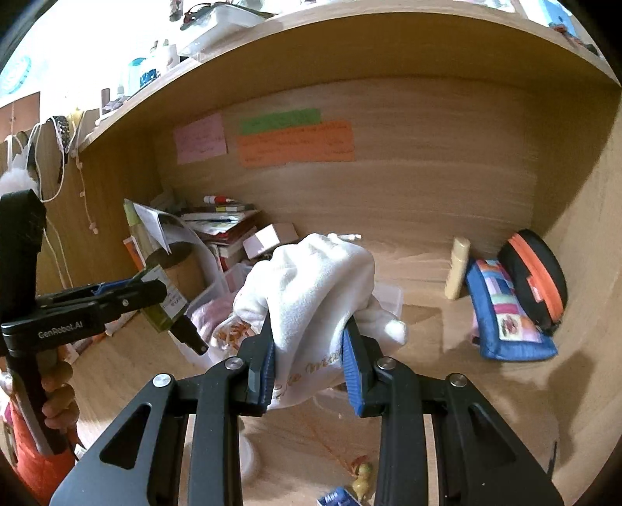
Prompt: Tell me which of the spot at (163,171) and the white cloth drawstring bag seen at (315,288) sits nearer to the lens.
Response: the white cloth drawstring bag seen at (315,288)

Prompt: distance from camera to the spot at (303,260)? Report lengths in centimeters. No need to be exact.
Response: about 11 cm

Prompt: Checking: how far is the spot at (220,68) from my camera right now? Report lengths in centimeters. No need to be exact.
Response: about 18 cm

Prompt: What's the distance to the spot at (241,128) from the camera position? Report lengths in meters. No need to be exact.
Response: about 0.38 m

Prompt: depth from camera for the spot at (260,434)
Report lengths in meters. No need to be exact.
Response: about 0.20 m

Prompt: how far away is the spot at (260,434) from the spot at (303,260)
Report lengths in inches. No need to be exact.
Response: about 8 in

